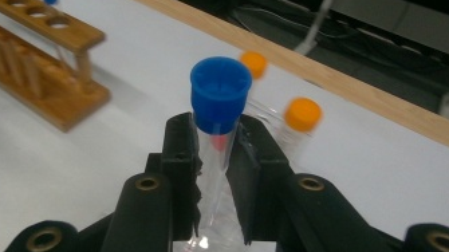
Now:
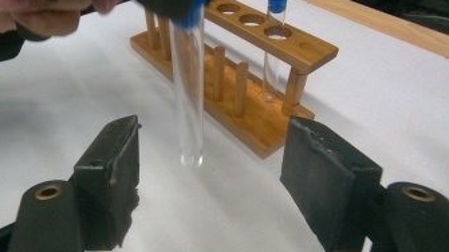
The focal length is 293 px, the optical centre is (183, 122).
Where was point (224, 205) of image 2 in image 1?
[24, 177]
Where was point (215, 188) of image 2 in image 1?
[17, 164]
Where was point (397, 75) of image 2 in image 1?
[184, 54]
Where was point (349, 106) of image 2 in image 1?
[144, 81]
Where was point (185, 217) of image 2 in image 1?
out of view
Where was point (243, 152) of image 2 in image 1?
[47, 129]
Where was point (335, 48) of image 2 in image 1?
[101, 33]
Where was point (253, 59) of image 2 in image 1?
hidden
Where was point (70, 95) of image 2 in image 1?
out of view
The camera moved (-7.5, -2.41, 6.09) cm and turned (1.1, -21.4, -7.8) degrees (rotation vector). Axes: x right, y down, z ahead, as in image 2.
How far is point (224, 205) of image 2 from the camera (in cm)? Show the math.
Match in image 1: (24, 177)
Lens distortion: small
With the camera's turn undone = (24, 177) rotated by (-1.1, 21.4, 7.8) degrees = (141, 163)
Shift in x = 141 - 224 = -83 px
Pixels from centre = 141 - 183 = -42 px
Depth = (focal length * move right - pixels from centre * move ahead) / shift = (293 * (-7.5) - (-42) * 6.09) / (-83) = (-2197.5 - (-255.78)) / (-83) = -1941.72 / (-83) = 23.4 cm
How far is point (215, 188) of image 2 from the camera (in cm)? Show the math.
Match in image 1: (17, 164)
Lens distortion: small
With the camera's turn undone = (17, 164) rotated by (-1.1, 21.4, 7.8) degrees = (137, 151)
Shift in x = 137 - 215 = -78 px
Pixels from centre = 137 - 183 = -46 px
Depth = (focal length * move right - pixels from centre * move ahead) / shift = (293 * (-7.5) - (-46) * 6.09) / (-78) = (-2197.5 - (-280.14)) / (-78) = -1917.36 / (-78) = 24.6 cm
